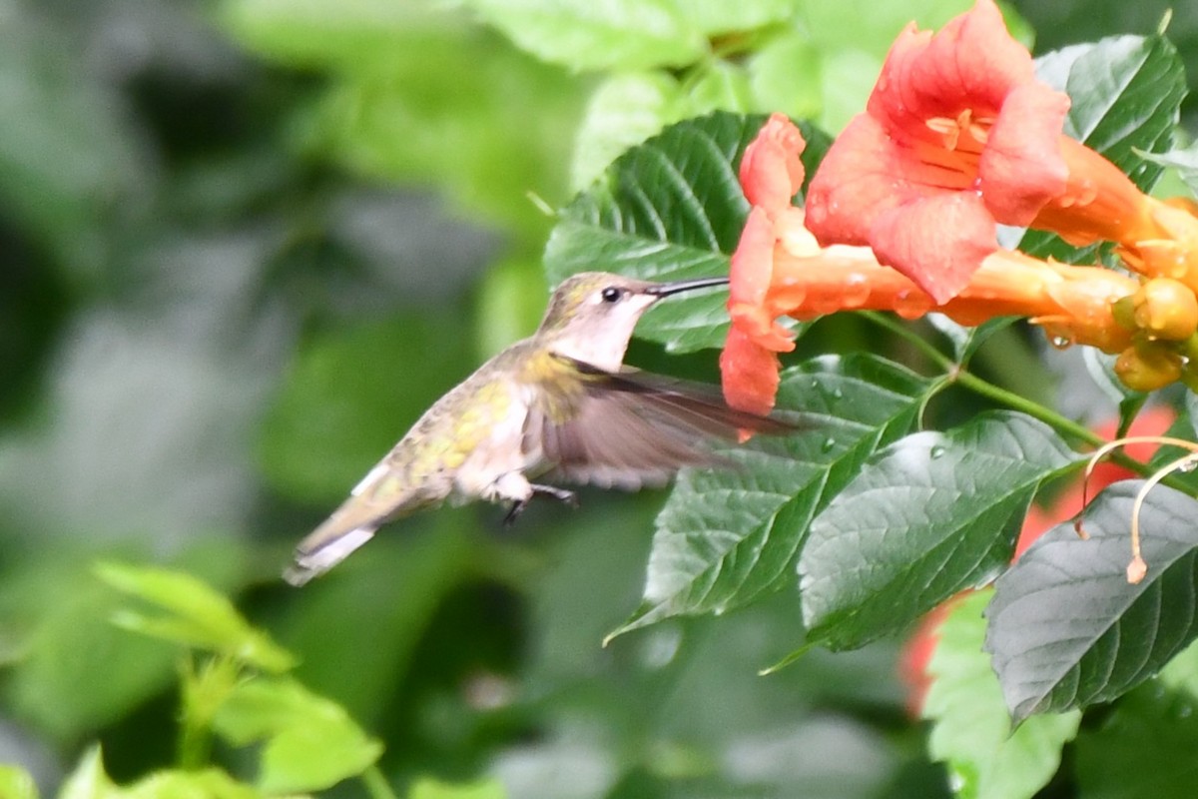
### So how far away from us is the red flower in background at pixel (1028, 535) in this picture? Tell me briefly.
0.415 m.

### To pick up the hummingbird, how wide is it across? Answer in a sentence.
My estimate is 0.028 m.

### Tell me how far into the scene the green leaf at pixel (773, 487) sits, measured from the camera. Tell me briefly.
Somewhere near 0.326 m.

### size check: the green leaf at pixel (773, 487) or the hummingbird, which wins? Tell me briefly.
The hummingbird, by longest dimension.

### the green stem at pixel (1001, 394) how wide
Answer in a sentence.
I'd say 0.002 m.

